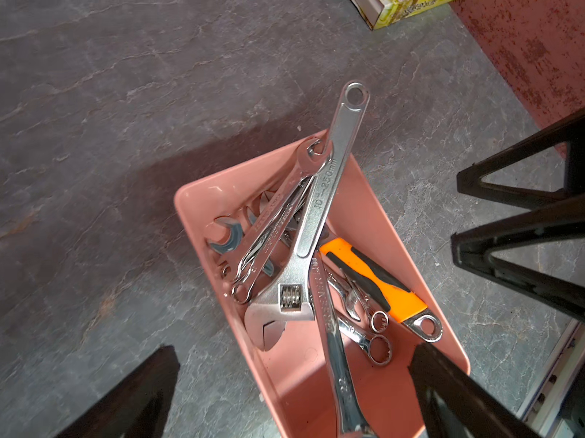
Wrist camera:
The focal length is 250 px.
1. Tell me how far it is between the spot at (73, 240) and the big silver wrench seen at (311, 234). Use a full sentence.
The spot at (73, 240) and the big silver wrench seen at (311, 234) are 219 millimetres apart.
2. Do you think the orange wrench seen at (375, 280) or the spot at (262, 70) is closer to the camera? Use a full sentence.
Of the two, the orange wrench seen at (375, 280) and the spot at (262, 70), the one nearest the camera is the orange wrench seen at (375, 280).
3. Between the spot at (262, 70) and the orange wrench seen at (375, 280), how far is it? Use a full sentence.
The distance separating the orange wrench seen at (375, 280) and the spot at (262, 70) is roughly 290 millimetres.
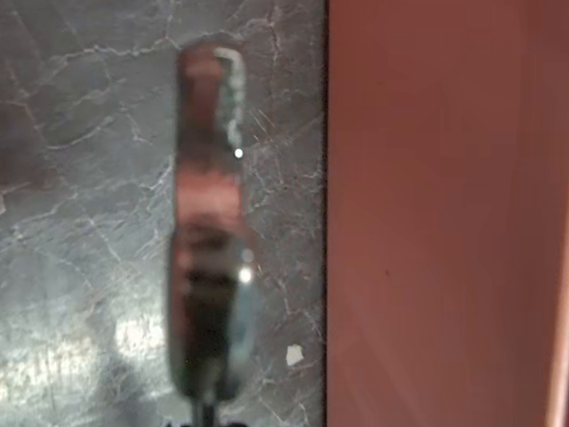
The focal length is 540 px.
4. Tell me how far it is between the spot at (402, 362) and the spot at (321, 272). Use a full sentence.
The spot at (402, 362) and the spot at (321, 272) are 43 millimetres apart.
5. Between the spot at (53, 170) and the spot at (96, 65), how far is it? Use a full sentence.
The distance separating the spot at (96, 65) and the spot at (53, 170) is roughly 28 millimetres.
